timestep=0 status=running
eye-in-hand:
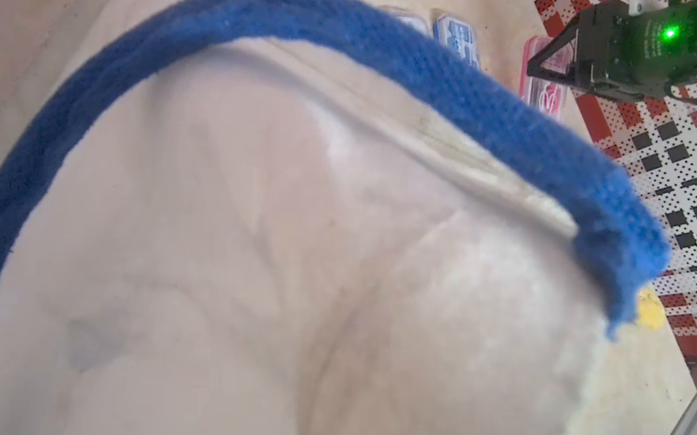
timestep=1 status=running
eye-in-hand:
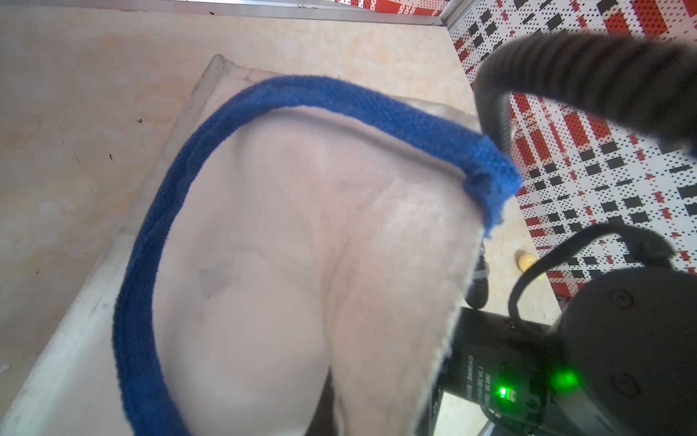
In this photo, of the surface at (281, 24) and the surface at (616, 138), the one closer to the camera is the surface at (281, 24).
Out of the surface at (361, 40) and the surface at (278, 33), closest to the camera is the surface at (278, 33).
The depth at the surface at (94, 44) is 28 cm.
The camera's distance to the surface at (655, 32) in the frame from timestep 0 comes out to 39 cm.
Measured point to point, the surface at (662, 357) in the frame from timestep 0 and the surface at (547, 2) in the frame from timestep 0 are 48 cm apart.
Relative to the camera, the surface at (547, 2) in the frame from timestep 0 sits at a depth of 69 cm.
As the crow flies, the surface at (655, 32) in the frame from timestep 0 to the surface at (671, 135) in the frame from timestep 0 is 30 cm.
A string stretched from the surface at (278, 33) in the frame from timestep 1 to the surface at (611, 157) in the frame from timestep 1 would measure 66 cm.
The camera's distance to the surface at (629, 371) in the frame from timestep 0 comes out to 57 cm.
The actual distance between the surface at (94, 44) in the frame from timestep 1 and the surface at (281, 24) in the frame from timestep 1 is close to 24 cm.
